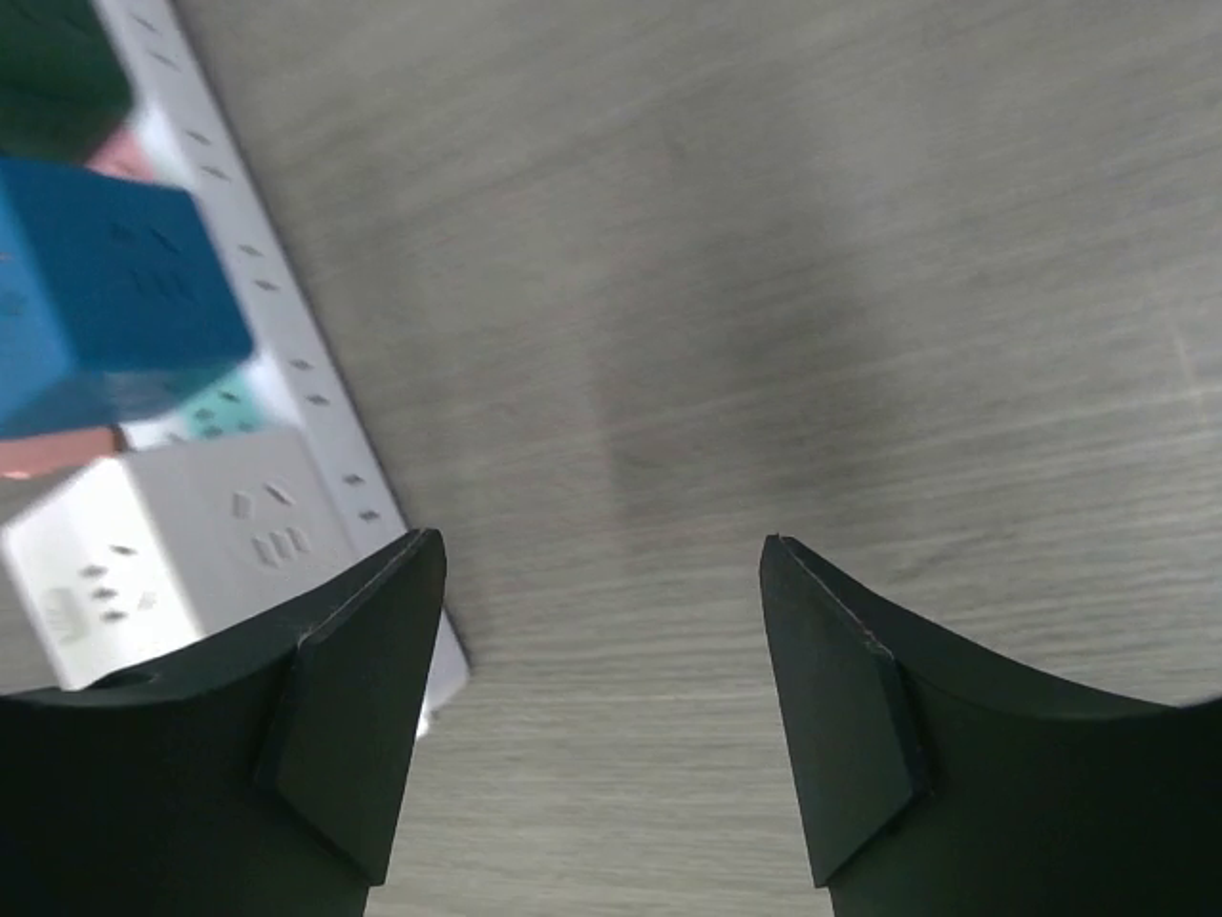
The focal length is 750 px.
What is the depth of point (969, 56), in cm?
17.1
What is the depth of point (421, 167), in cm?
23.3
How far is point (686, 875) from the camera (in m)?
0.24
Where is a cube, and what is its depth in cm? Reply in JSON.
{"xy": [121, 316], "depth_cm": 19.6}
